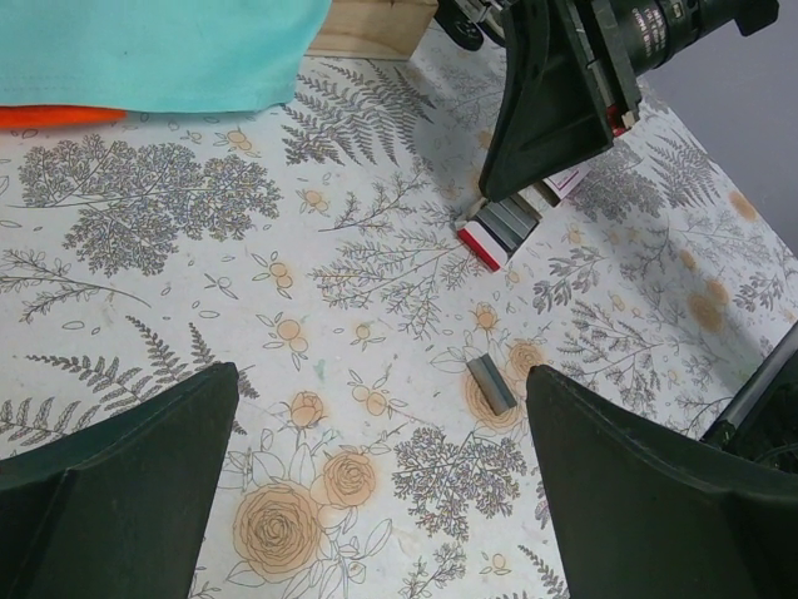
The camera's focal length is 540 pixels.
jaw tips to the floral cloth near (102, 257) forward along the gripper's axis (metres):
0.103
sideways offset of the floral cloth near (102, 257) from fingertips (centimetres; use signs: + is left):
13.8
